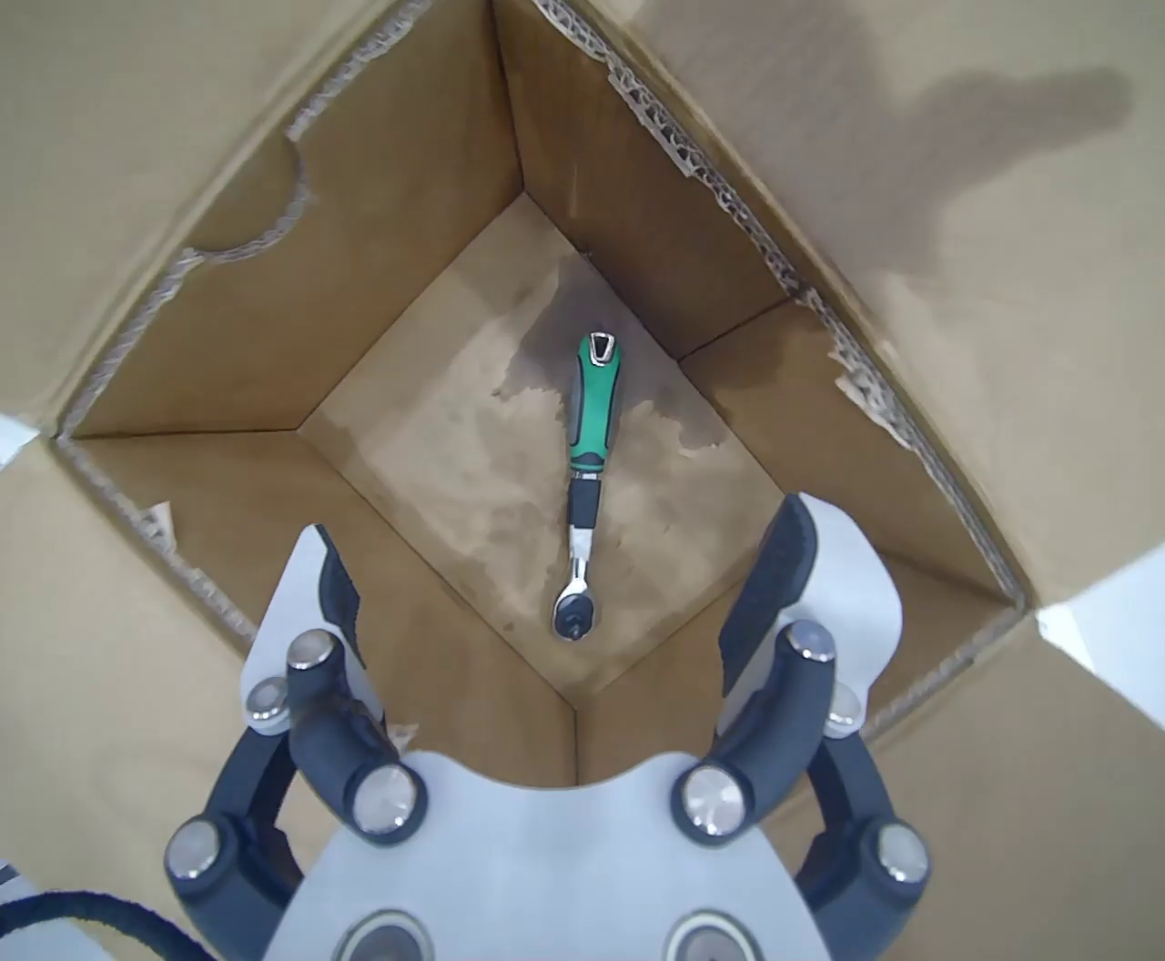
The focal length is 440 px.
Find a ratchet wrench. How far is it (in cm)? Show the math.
Location: (582, 474)
Endpoints: (573, 641), (601, 330)
Size in the image = sqrt((601 - 573)^2 + (641 - 330)^2) = 312 px
Physical size: about 20.4 cm
Distance from the camera = focal length * physical size / size in the image = 440 * 20.4 / 312 = 28.8 cm
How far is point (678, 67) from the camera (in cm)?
11.9
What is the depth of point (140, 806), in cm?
15.0
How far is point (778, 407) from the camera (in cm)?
20.5
